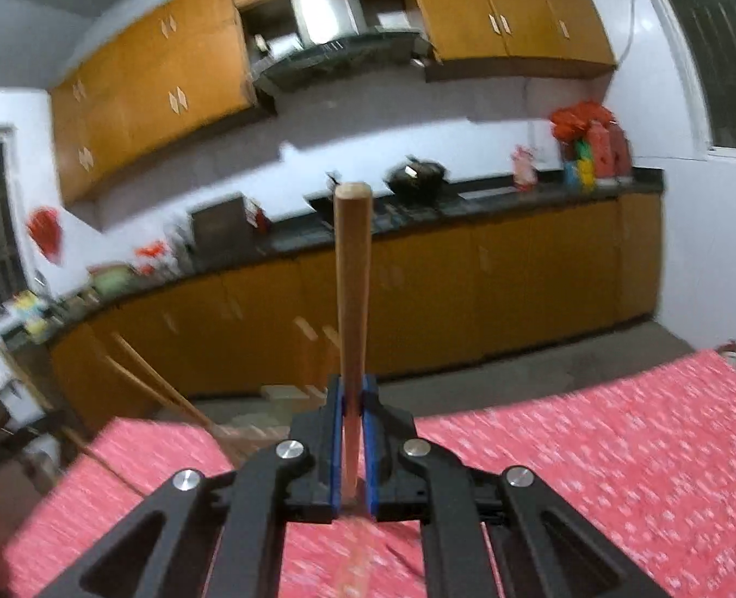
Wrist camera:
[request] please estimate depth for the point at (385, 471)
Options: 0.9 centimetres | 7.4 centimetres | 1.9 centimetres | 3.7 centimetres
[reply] 7.4 centimetres
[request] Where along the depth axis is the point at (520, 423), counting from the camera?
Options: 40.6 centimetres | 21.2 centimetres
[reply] 40.6 centimetres
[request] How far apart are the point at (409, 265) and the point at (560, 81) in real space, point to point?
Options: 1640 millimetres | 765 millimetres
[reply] 1640 millimetres
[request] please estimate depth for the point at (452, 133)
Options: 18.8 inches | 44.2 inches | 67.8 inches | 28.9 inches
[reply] 67.8 inches
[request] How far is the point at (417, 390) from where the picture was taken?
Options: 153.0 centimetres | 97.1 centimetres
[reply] 153.0 centimetres
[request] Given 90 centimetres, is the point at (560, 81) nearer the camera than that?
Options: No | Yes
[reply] No
